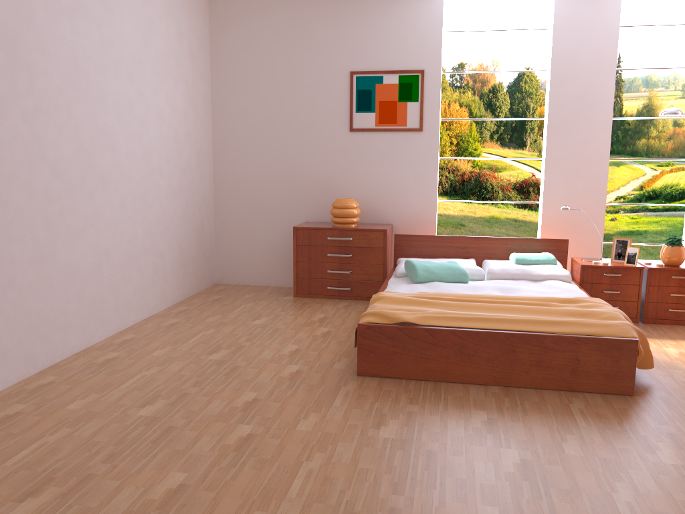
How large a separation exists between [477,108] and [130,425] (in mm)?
5674

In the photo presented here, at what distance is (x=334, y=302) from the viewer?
501cm

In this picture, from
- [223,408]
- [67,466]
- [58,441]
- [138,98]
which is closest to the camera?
[67,466]

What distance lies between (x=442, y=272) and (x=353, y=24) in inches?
93.8

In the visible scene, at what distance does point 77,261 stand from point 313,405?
1.78 meters

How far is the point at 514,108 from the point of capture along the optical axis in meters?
6.97

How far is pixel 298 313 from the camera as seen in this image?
4.62 m

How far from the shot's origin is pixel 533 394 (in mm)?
3027

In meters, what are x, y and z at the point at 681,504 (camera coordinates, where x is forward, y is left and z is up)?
(2.05, -1.17, -0.86)

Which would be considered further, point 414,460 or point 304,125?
point 304,125

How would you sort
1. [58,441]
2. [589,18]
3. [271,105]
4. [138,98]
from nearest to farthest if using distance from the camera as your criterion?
[58,441] < [138,98] < [589,18] < [271,105]

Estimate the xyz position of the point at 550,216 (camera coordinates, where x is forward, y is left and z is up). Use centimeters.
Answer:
(508, -179, 35)

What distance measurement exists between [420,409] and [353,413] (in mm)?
325

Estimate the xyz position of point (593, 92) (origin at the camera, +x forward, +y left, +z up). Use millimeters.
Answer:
(4875, -2059, 1350)

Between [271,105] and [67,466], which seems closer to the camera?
[67,466]

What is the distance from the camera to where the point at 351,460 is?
7.68 ft

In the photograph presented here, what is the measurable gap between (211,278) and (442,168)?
317 cm

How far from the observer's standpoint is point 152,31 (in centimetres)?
439

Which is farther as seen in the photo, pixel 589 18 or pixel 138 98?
pixel 589 18

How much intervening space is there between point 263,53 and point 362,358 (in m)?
3.26

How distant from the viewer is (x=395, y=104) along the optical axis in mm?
5175

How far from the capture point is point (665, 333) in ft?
13.6

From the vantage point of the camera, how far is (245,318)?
4.47 metres
